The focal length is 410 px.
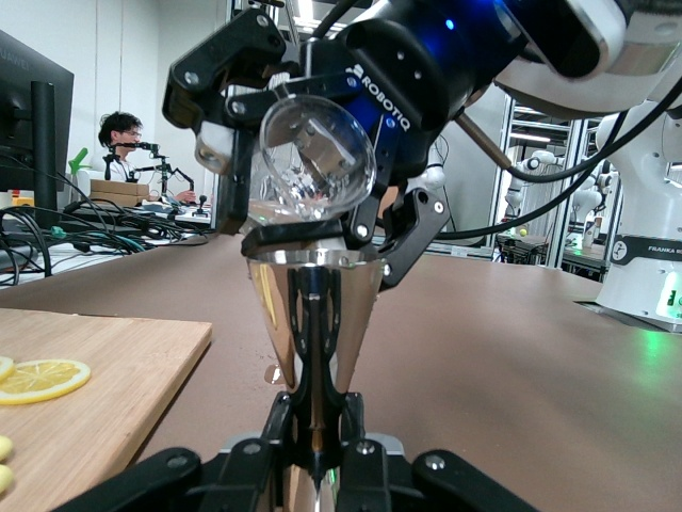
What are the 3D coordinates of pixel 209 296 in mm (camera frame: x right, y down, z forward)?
(-196, 51, 597)

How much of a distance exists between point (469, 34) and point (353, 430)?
0.194m

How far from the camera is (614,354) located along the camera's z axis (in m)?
0.531

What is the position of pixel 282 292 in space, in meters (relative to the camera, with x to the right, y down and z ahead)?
(-0.019, 0.010, 0.126)

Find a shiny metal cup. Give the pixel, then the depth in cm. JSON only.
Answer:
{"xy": [315, 309], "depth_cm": 12.6}

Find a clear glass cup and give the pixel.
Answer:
[317, 158]

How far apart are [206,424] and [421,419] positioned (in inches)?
6.17

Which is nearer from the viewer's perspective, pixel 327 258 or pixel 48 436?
pixel 327 258

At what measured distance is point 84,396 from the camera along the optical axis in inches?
10.13

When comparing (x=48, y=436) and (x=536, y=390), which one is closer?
(x=48, y=436)

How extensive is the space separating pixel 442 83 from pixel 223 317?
0.396 meters

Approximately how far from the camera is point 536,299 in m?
0.855

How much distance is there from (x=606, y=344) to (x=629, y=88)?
0.467 m

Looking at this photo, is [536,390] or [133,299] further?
[133,299]

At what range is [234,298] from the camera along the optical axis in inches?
23.63

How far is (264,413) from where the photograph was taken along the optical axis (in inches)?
11.70

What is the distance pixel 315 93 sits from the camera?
0.589 ft

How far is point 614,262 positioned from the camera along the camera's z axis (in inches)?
30.91

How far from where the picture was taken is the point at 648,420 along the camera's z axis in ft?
1.157
